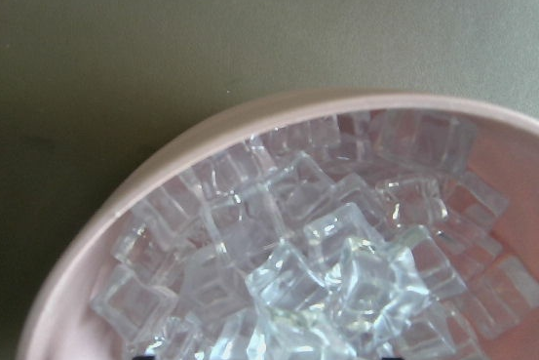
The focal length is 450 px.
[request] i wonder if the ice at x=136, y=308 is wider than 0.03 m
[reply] no
